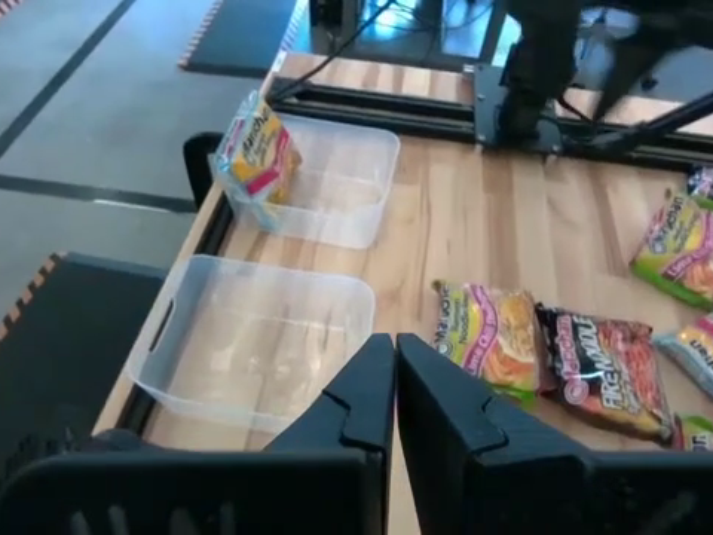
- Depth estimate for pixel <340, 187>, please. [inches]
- 25.7 inches.
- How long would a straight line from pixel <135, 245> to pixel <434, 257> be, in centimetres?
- 125.7 centimetres.
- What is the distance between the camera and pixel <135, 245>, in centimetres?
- 155.0 centimetres.
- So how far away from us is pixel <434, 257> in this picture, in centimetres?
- 59.4 centimetres.
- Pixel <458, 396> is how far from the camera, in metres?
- 0.074 metres.
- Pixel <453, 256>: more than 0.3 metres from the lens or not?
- Yes.
